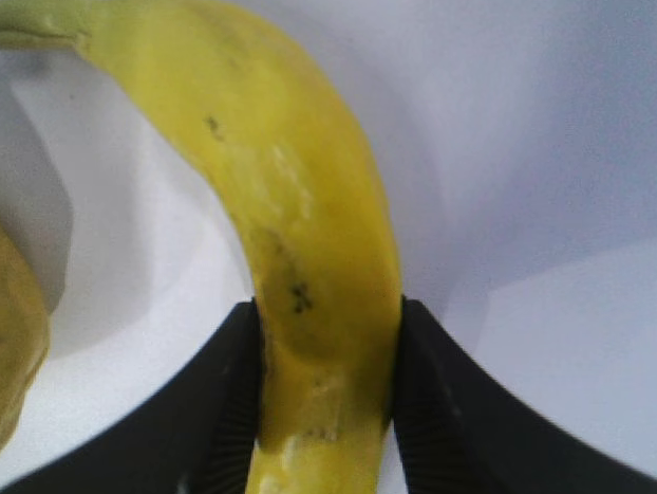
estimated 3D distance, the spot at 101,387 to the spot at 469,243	110 mm
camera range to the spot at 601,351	147 mm
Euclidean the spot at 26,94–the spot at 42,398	84 mm
